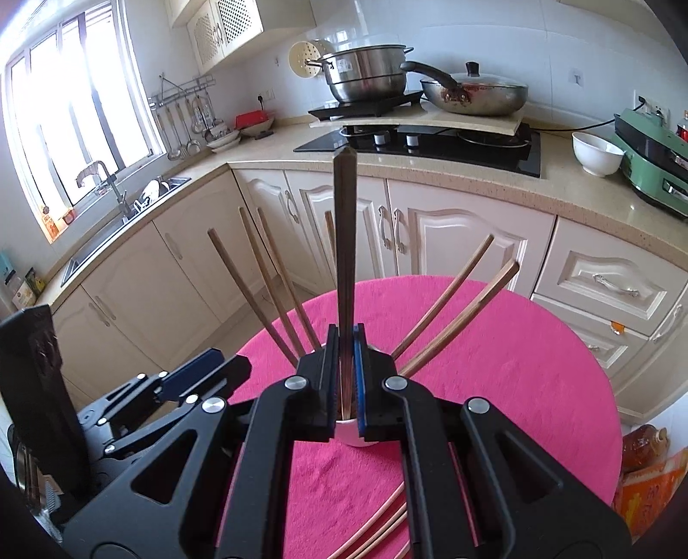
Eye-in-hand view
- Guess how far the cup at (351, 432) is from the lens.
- around 19.1 cm
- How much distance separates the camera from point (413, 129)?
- around 72.6 cm
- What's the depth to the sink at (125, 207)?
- around 100.9 cm
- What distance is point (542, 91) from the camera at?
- around 57.1 cm
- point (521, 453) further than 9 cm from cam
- no
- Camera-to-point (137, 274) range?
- around 84.3 cm
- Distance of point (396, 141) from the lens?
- around 68.1 cm
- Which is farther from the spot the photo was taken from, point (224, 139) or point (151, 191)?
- point (224, 139)
